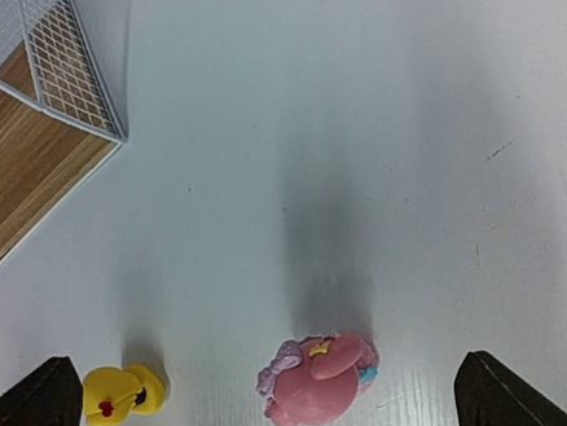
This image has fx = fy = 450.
Nudge the purple bow a little rightward in the picture: are the yellow toy at (117,392) and the purple bow then closer together or further apart?
A) closer together
B) further apart
B
If this photo were mirrored top-to-bottom, would the purple bow appear on the right or left of the yellow toy at (117,392)?
A) left
B) right
B
